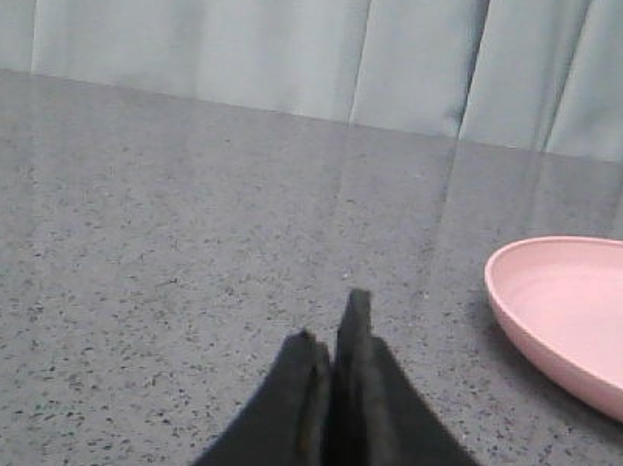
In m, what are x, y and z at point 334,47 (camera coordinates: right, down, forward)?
(0.023, -0.184, 0.752)

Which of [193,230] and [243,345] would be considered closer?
[243,345]

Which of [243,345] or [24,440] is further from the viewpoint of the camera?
[243,345]

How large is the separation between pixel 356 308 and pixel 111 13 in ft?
2.237

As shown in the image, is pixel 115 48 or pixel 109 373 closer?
pixel 109 373

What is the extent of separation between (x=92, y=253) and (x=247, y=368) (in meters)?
0.128

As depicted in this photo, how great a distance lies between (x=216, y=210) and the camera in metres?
0.479

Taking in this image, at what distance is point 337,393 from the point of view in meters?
0.116

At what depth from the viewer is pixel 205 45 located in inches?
29.65

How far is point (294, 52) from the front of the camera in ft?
2.477

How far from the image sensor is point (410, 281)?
0.416 m

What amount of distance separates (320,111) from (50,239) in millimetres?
421

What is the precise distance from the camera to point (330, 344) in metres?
0.340

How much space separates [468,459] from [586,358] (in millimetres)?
292

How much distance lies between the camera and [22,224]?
1.364 ft

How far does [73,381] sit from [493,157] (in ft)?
1.742

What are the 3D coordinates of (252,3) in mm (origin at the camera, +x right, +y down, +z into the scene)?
(-57, -222, 738)

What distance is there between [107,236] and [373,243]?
15.6 centimetres

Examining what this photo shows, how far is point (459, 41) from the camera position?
2.470 ft

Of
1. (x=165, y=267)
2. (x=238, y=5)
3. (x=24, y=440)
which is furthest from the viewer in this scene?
(x=238, y=5)

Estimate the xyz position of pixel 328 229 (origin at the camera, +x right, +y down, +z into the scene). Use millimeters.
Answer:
(11, -2, 478)

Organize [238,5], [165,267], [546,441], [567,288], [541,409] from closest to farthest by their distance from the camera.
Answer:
1. [546,441]
2. [541,409]
3. [165,267]
4. [567,288]
5. [238,5]

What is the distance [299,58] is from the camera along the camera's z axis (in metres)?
0.757
